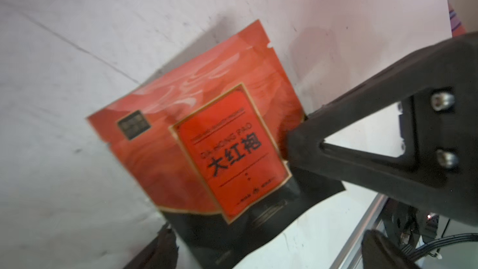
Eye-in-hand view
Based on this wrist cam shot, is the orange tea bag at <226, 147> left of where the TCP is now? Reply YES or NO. YES
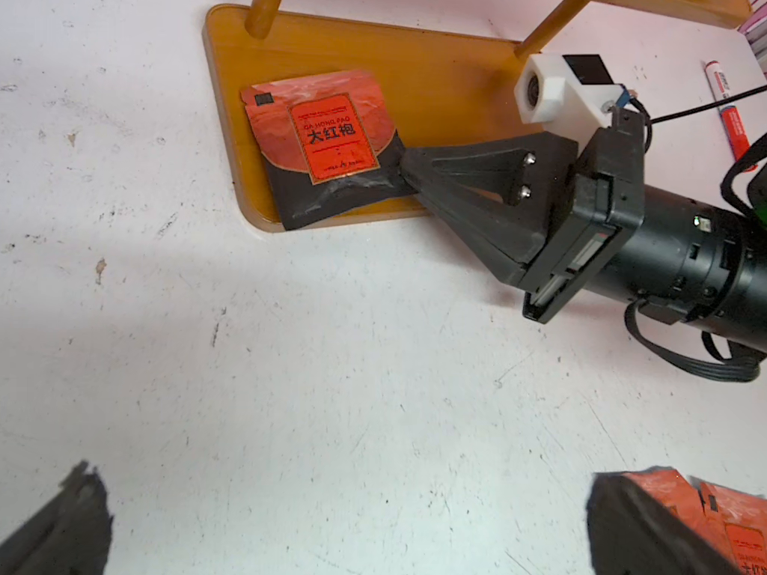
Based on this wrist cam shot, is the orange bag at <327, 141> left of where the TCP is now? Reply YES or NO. YES
